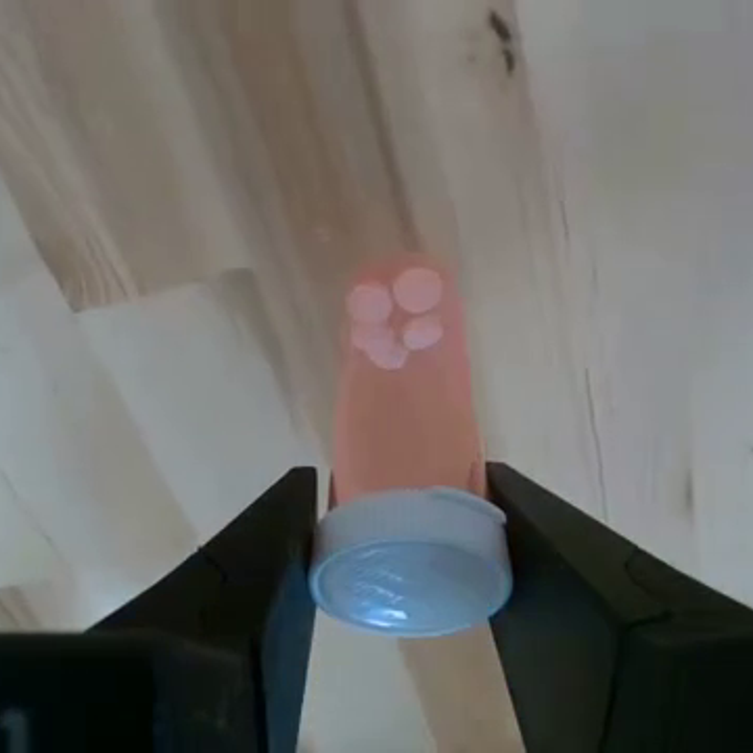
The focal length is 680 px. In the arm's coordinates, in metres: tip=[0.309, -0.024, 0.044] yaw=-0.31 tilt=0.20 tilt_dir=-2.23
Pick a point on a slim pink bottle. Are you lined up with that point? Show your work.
Slim pink bottle: pixel (404, 427)
Going straight down, the gripper lands at: (395, 494)
Gap right in the picture ≈ 0.001 m
Gap up in the picture ≈ 0.017 m
Picture right, in the arm's axes = (cos(yaw), sin(yaw)) = (cos(-0.31), sin(-0.31)) = (0.952, -0.305)
Picture up, in the arm's axes = (-sin(yaw), cos(yaw)) = (0.305, 0.952)
Move = gap right × picture right + gap up × picture up = 0.001 × (0.952, -0.305) + 0.017 × (0.305, 0.952) = (0.006, 0.016) m
Target = tip + move = (0.309, -0.024) + (0.006, 0.016) = (0.315, -0.008) m
Length of the move = √(0.006² + 0.016²) = 0.017 m
Lined up (within 0.02 m)? 0.017 < 0.02, so yes
